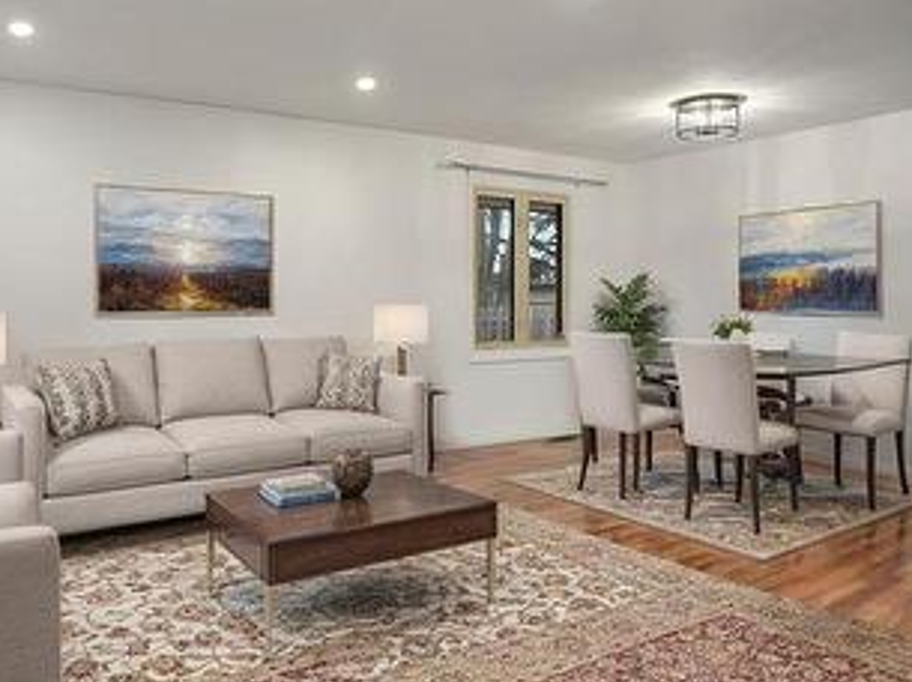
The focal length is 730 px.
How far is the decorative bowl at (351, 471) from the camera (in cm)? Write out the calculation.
Endpoints: (351, 448), (351, 499)
Physical size ≈ 19.9 cm
Apparent size = 499 − 448 = 51 px
Depth = focal length × physical size / apparent size = 730 × 19.9 / 51 = 284.8 cm
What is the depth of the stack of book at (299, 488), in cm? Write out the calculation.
Endpoints: (259, 494), (336, 485)
Physical size ≈ 30.1 cm
Apparent size = √((336 − 259)² + (494 − 485)²) = 78 px
Depth = focal length × physical size / apparent size = 730 × 30.1 / 78 = 281.7 cm
